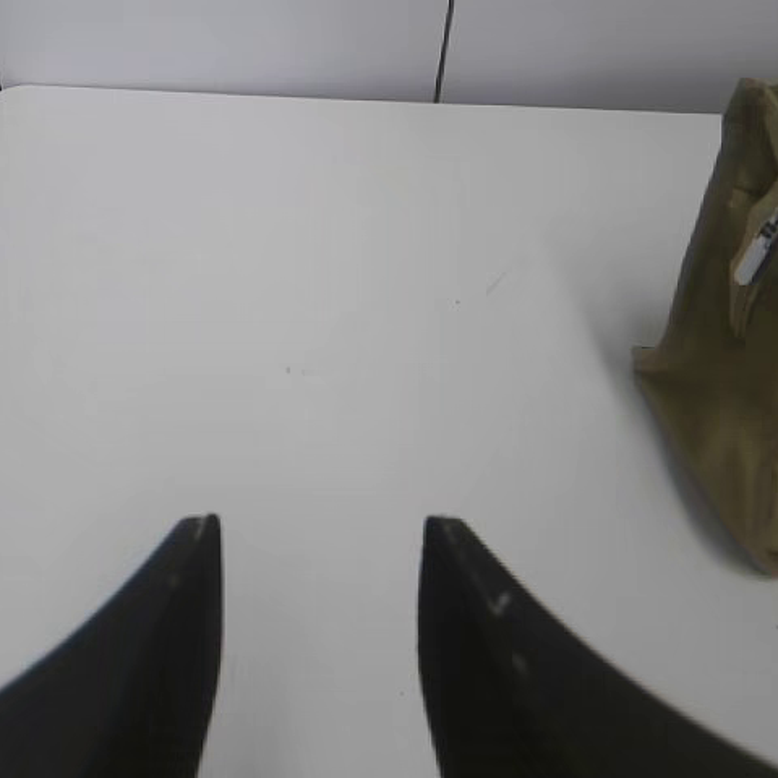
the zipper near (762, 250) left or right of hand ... Right.
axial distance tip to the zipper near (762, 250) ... 0.227 meters.
